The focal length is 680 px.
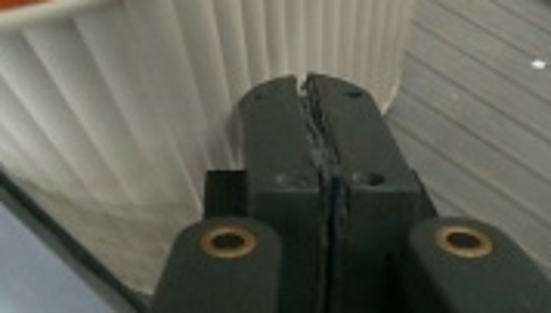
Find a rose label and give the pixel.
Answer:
(100, 1)

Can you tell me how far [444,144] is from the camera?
0.591 ft

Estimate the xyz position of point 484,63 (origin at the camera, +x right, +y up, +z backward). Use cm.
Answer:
(5.8, 2.6, -18.9)

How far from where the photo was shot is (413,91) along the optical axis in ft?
0.612

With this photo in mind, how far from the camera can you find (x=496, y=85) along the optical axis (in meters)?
0.186

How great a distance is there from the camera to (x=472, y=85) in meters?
0.187

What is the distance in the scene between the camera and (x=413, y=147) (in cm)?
18.0

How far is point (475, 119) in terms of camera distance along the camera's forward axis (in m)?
0.183

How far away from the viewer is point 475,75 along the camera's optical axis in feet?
0.616

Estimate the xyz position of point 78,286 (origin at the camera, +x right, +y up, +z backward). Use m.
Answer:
(-0.049, -0.032, -0.168)

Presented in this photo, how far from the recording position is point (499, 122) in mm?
182
